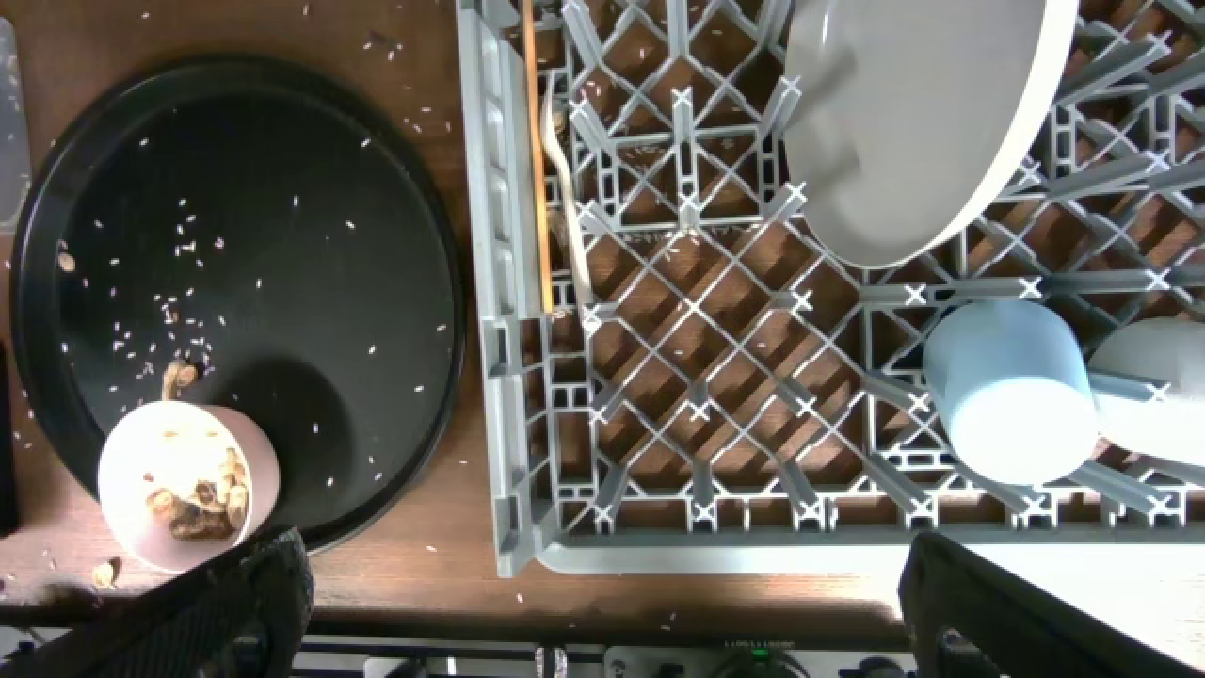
What depth does the camera see the white cup seen at (1006, 373) at (cm)? Answer: around 28.2cm
Tell me how wide the white cup seen at (1006, 373) is. In cm, please. Answer: around 7.3cm
